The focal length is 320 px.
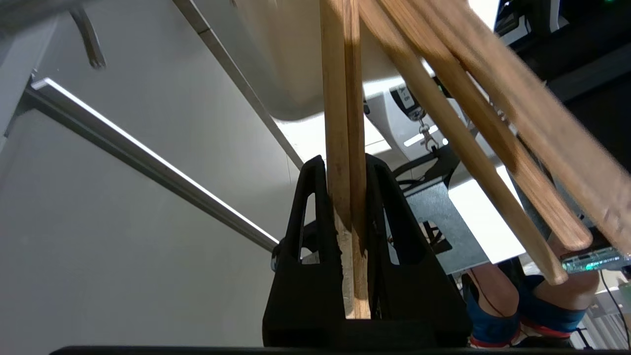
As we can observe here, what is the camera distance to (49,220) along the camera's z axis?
9.77 inches

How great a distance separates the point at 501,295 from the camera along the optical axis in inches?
43.51

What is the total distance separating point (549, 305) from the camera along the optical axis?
1124 mm

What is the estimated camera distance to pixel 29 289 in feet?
0.717

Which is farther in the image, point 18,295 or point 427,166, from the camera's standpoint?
point 427,166

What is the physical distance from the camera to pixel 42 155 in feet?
0.868

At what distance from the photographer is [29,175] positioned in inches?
9.81

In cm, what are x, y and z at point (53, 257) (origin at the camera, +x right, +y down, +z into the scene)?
(-19.5, 5.6, 24.0)

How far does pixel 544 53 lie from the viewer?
0.324m

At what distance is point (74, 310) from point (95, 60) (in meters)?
0.269

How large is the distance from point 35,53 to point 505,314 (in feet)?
4.465

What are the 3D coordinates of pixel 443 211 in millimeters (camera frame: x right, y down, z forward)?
(122, 27, 303)

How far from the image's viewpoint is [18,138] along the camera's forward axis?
0.257m

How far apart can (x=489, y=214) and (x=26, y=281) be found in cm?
36.9

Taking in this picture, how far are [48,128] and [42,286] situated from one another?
5.40 inches

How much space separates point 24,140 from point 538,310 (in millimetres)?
1444

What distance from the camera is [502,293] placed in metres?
1.101

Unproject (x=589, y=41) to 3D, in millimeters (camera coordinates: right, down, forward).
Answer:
(265, -135, 305)
